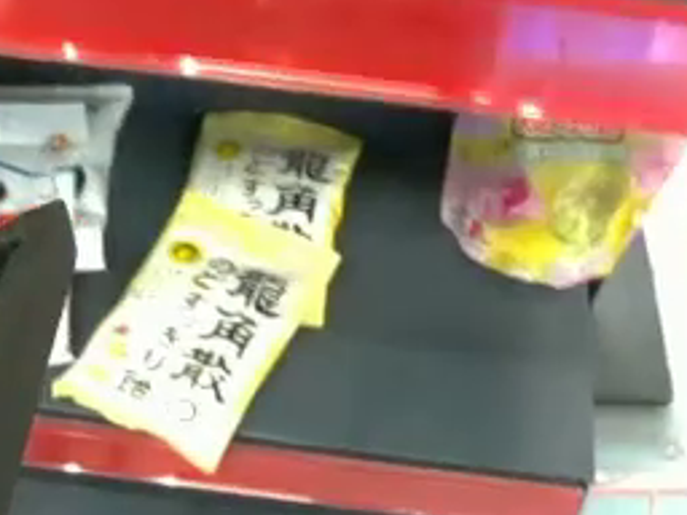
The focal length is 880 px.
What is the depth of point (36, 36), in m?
0.273
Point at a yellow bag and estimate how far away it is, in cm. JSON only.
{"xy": [234, 291], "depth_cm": 65.4}
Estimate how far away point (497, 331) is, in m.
0.675
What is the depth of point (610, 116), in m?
0.272
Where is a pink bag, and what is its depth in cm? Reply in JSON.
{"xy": [559, 197], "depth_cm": 61.5}
